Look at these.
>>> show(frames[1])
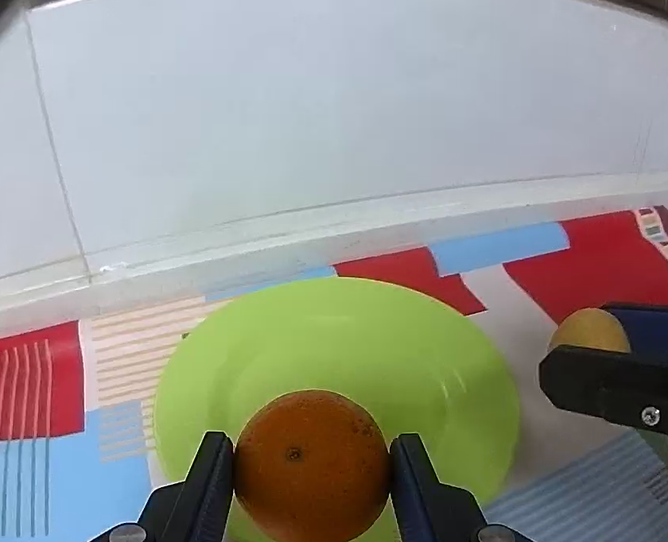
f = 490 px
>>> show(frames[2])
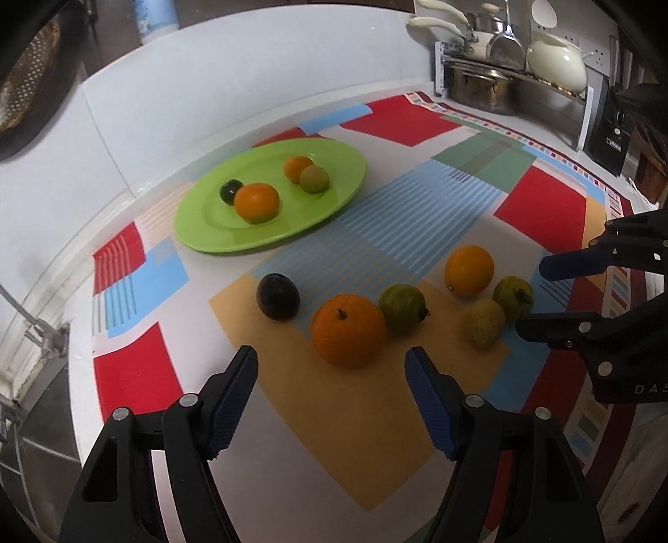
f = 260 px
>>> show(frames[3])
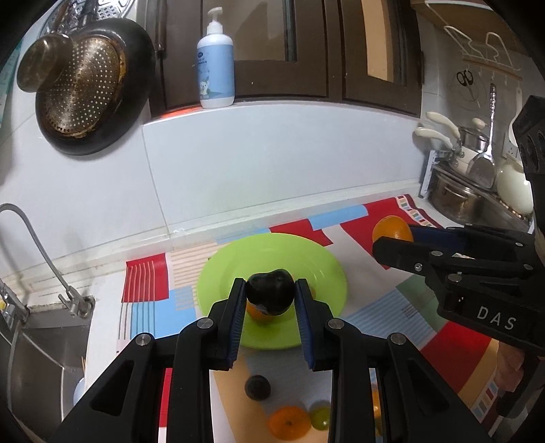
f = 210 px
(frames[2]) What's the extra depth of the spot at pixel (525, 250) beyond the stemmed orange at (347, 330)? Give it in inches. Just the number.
2.0
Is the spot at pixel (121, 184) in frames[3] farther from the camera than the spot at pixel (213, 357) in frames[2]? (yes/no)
yes
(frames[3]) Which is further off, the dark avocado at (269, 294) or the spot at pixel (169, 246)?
spot at pixel (169, 246)
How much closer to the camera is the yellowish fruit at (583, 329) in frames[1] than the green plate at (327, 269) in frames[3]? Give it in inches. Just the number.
7.0
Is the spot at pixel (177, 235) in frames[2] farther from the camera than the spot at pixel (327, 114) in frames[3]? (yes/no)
no
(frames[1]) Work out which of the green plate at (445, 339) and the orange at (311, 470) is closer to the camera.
orange
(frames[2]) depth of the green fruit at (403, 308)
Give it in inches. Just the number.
5.3
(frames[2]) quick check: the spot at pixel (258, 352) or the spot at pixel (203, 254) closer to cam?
spot at pixel (258, 352)
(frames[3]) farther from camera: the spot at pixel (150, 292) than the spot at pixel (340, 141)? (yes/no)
no
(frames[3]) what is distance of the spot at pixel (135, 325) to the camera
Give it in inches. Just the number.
9.3
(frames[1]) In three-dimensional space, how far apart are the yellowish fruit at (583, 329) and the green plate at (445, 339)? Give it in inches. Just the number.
7.5
